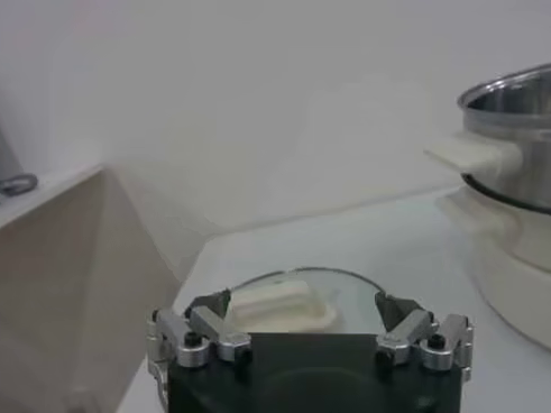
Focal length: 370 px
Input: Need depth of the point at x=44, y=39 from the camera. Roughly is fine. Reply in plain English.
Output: The depth is 0.68 m.
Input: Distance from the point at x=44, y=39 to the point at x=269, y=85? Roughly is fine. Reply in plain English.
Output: Somewhere around 0.42 m.
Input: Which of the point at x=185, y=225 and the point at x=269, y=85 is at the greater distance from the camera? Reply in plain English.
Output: The point at x=185, y=225, by depth.
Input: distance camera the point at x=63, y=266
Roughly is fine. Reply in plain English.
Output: That's 0.84 m.
